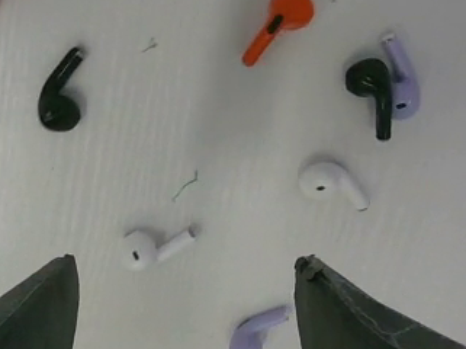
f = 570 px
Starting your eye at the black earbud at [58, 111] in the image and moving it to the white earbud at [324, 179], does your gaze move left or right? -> right
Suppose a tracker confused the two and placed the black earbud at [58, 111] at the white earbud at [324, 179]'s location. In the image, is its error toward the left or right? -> right
